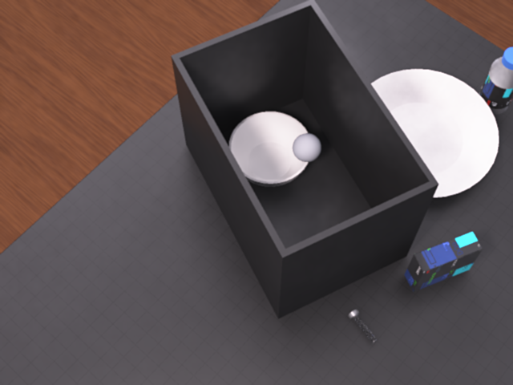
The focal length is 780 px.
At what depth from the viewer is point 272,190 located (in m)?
1.13

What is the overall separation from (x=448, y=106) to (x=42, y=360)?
2.260 ft

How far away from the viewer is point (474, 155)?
1144 millimetres

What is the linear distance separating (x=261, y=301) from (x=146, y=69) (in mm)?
1304

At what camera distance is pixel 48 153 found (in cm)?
210.1

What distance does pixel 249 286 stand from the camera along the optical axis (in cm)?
106.7

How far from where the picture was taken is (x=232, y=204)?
1005 millimetres

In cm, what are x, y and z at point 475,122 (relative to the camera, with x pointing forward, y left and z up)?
(116.7, -32.6, 10.4)

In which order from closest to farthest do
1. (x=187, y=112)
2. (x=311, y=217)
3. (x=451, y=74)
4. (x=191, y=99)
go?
(x=191, y=99) < (x=187, y=112) < (x=311, y=217) < (x=451, y=74)

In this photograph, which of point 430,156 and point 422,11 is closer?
point 430,156

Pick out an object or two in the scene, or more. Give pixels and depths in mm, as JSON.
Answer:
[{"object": "ball", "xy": [306, 147], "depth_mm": 1067}, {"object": "bolt", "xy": [361, 324], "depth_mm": 1032}]

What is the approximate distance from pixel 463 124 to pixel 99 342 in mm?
613

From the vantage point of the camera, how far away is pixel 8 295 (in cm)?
106.3

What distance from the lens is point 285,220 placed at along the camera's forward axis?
1.11m

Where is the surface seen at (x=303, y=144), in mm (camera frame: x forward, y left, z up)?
(1067, -64, 65)

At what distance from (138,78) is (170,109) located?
3.450ft

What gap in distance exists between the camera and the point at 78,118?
7.053ft

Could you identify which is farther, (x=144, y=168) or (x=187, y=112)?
(x=144, y=168)
